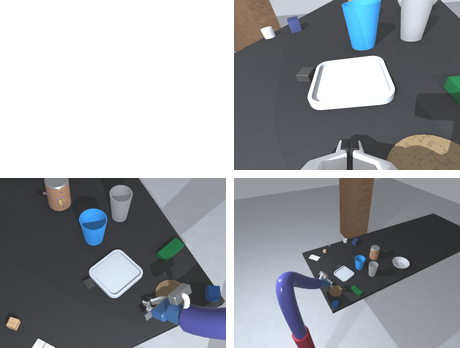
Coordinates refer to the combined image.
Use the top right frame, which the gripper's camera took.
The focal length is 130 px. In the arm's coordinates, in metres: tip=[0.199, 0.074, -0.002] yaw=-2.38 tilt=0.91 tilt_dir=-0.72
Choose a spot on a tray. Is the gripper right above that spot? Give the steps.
Tray: at (351, 84)
Going straight down, the gripper lands at: (351, 153)
Offset right in the picture ≈ 0.000 m
Offset up in the picture ≈ 0.110 m
Picture right, in the arm's axes = (cos(yaw), sin(yaw)) = (cos(-2.38), sin(-2.38)) = (-0.724, -0.690)
Picture up, in the arm's axes = (-sin(yaw), cos(yaw)) = (0.690, -0.724)
Move = offset right · picture right + offset up · picture up = 0.000 · (-0.724, -0.690) + 0.110 · (0.690, -0.724) = (0.076, -0.080) m
Goal = tip + move = (0.199, 0.074) + (0.076, -0.080) = (0.275, -0.006) m
Length of the move = √(0.076² + (-0.080)²) = 0.110 m
Lined up (within 0.02 m)? 0.110 ≥ 0.02, so no
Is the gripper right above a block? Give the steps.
Block: at (305, 74)
Going straight down, the gripper lands at: (351, 153)
Offset right in the picture ≈ -0.079 m
Offset up in the picture ≈ 0.132 m
Picture right, in the arm's axes = (cos(yaw), sin(yaw)) = (cos(-2.38), sin(-2.38)) = (-0.724, -0.690)
Picture up, in the arm's axes = (-sin(yaw), cos(yaw)) = (0.690, -0.724)
Move = offset right · picture right + offset up · picture up = -0.079 · (-0.724, -0.690) + 0.132 · (0.690, -0.724) = (0.148, -0.041) m
Goal = tip + move = (0.199, 0.074) + (0.148, -0.041) = (0.347, 0.033) m
Length of the move = √(0.148² + (-0.041)²) = 0.154 m
Lined up (within 0.02 m)? 0.154 ≥ 0.02, so no
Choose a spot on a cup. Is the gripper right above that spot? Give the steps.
Cup: at (362, 22)
Going straight down, the gripper lands at: (351, 153)
Offset right in the picture ≈ 0.029 m
Offset up in the picture ≈ 0.225 m
Picture right, in the arm's axes = (cos(yaw), sin(yaw)) = (cos(-2.38), sin(-2.38)) = (-0.724, -0.690)
Picture up, in the arm's axes = (-sin(yaw), cos(yaw)) = (0.690, -0.724)
Move = offset right · picture right + offset up · picture up = 0.029 · (-0.724, -0.690) + 0.225 · (0.690, -0.724) = (0.134, -0.183) m
Goal = tip + move = (0.199, 0.074) + (0.134, -0.183) = (0.333, -0.109) m
Length of the move = √(0.134² + (-0.183)²) = 0.227 m
Lined up (within 0.02 m)? 0.227 ≥ 0.02, so no
